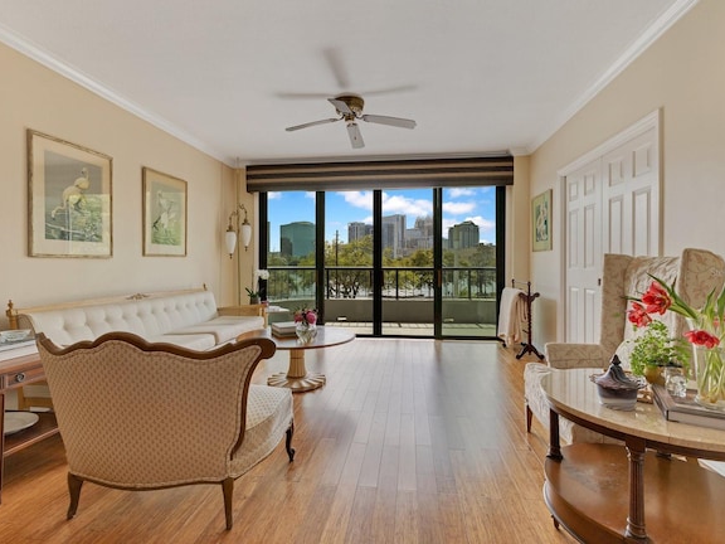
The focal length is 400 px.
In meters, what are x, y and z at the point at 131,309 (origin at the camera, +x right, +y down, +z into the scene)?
(-1.99, 0.32, 3.43)

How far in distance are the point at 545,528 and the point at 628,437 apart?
27.3 inches

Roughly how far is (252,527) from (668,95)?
3.23 meters

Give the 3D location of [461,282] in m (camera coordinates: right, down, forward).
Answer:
(1.39, 0.15, 5.73)

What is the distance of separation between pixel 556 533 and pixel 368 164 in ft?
15.4

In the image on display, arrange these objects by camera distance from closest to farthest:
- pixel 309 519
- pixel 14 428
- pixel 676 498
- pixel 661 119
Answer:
pixel 676 498
pixel 309 519
pixel 14 428
pixel 661 119

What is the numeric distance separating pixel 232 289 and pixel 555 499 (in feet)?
16.6

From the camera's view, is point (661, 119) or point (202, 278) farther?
point (202, 278)

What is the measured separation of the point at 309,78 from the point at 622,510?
3241 mm

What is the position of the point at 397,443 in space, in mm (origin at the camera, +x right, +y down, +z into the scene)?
(207, 1037, 2444)

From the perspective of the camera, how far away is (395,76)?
3.16 metres

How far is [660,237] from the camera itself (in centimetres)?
256

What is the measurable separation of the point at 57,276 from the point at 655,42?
440 cm

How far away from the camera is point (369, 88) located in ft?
11.1

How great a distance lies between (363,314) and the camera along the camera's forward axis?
5943mm

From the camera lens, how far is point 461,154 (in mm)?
5393

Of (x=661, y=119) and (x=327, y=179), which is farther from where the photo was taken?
(x=327, y=179)

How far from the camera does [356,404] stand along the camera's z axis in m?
3.12

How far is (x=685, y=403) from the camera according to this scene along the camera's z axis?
136 centimetres

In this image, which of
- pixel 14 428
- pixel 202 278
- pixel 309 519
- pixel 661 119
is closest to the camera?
pixel 309 519

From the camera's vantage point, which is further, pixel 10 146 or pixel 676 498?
pixel 10 146

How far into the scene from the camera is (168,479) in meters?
1.66

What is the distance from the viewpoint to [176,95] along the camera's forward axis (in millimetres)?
3521
